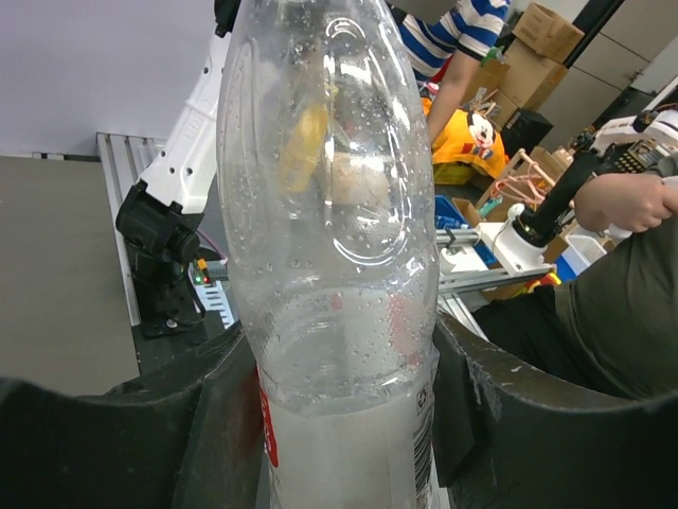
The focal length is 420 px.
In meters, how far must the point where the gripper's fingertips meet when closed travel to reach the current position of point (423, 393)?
0.057

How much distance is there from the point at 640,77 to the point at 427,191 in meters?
4.854

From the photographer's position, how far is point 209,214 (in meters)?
0.697

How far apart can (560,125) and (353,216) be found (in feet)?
15.029

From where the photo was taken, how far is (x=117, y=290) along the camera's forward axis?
53.8 cm

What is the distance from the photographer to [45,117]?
2.110 ft

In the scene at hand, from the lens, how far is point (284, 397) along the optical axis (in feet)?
0.293

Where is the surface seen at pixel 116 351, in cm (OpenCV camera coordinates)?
(-27.0, 11.4, 48.5)

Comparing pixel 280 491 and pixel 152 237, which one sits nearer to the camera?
pixel 280 491

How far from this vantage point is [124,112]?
0.697 meters

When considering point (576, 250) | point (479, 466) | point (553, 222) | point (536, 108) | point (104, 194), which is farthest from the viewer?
point (536, 108)

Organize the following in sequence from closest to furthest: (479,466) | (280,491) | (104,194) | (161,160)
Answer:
1. (479,466)
2. (280,491)
3. (161,160)
4. (104,194)

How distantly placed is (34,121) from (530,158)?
2.649 metres

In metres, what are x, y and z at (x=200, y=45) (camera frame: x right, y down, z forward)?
(-0.233, -0.340, 0.665)

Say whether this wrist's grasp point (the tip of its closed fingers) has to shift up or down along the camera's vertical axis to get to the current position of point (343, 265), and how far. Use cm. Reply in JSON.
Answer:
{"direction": "up", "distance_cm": 1.7}

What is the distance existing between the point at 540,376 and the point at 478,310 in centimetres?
97.4

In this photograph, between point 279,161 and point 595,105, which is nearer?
point 279,161

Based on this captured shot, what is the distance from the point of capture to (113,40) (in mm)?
607

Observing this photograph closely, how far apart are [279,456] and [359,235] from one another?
5.6 cm

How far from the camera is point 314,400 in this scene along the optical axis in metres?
0.087

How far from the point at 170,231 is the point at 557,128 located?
171.65 inches

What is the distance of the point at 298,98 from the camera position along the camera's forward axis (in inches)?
3.22

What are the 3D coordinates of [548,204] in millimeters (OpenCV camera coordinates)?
(454, -114, 918)

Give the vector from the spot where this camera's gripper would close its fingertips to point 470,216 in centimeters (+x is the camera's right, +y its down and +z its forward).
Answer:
(78.1, -25.6, 240.8)

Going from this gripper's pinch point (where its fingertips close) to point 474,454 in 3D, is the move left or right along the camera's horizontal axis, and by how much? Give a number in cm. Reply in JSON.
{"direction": "right", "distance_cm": 2.5}

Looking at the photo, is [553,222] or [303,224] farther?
[553,222]

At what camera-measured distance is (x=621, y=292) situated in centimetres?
90.1
